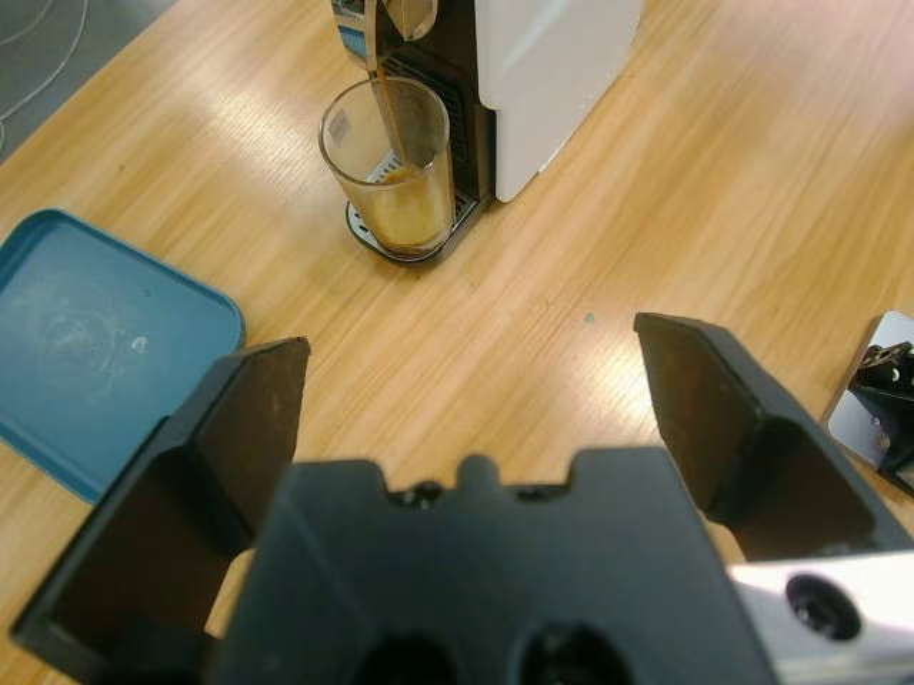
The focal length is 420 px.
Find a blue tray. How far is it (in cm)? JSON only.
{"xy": [109, 334], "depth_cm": 32.7}
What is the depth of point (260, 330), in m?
0.33
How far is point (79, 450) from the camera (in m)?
0.31
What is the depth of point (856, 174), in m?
0.33
